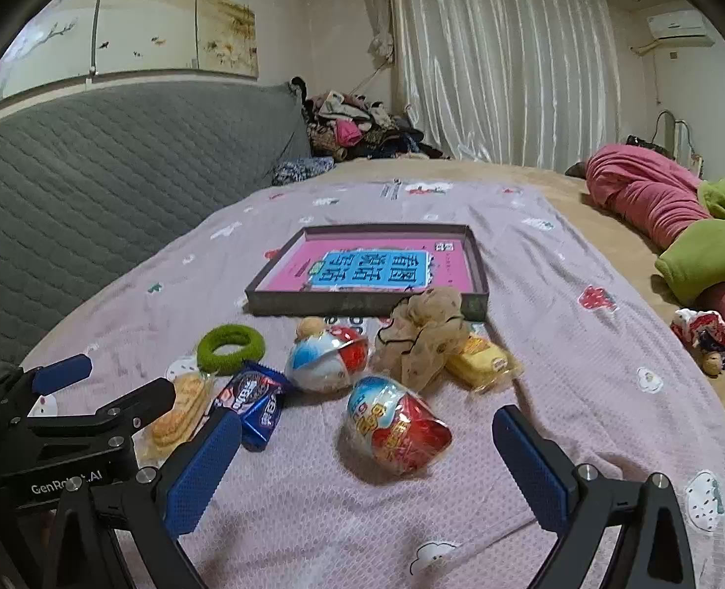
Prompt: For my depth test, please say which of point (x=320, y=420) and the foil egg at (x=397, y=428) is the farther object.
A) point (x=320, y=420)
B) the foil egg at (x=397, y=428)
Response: A

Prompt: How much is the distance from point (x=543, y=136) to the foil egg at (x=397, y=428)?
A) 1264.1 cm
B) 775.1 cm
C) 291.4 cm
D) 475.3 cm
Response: C

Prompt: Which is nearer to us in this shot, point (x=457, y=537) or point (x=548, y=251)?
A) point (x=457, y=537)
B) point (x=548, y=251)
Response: A

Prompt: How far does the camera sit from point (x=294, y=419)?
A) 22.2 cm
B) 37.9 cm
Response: A

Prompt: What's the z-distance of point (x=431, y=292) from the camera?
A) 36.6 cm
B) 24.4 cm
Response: B

